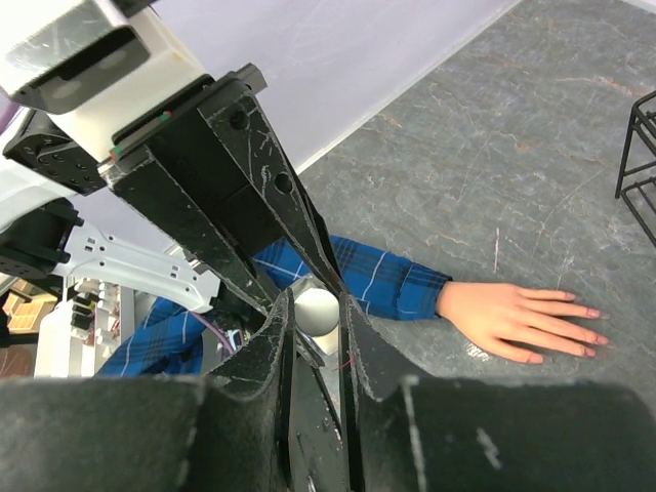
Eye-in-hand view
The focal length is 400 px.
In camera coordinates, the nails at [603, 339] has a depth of 44 cm.
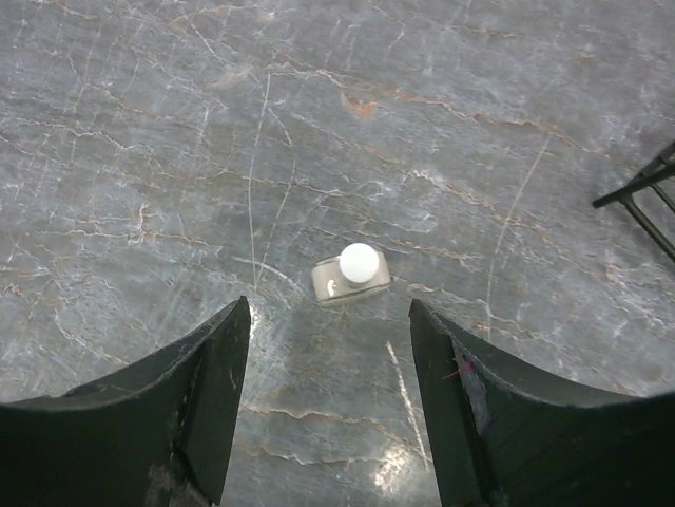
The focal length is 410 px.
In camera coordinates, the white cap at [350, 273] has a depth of 16 cm.
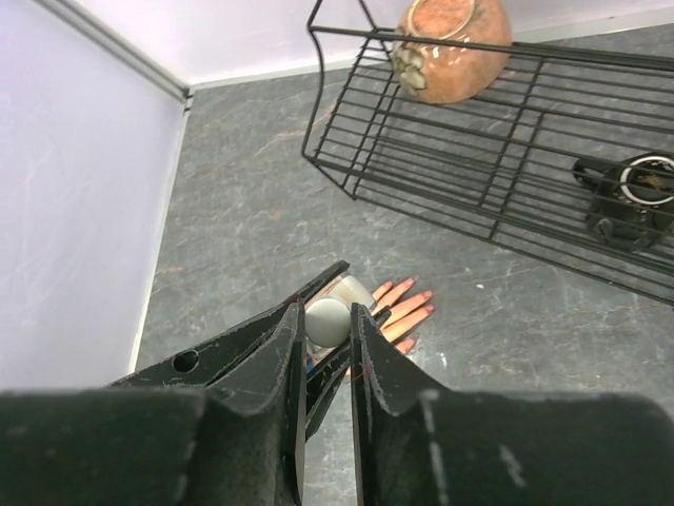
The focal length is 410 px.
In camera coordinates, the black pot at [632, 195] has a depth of 38 cm.
